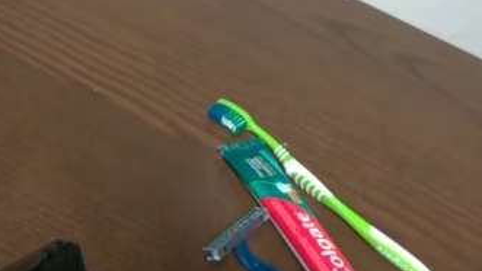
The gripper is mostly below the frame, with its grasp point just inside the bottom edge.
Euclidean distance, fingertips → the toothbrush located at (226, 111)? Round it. Around 24 centimetres, I'd say.
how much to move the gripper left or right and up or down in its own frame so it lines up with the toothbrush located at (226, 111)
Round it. Shift 5 centimetres to the left and 8 centimetres down.
